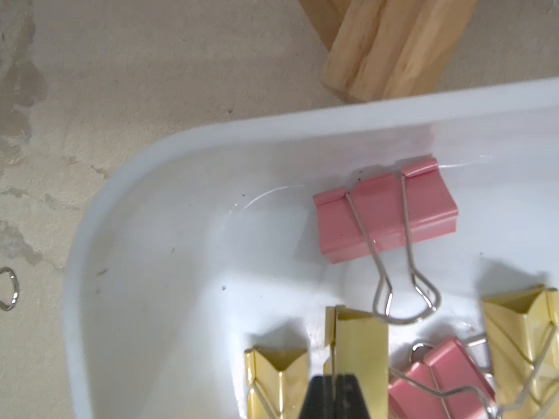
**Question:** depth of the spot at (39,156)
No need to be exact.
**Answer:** Around 17 cm.

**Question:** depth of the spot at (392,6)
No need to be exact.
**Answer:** Around 8 cm.

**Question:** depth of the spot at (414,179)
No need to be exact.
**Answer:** Around 12 cm.

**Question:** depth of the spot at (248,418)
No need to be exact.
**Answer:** Around 15 cm.

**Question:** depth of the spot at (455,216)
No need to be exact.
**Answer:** Around 11 cm.

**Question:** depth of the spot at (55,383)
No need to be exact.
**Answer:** Around 18 cm.

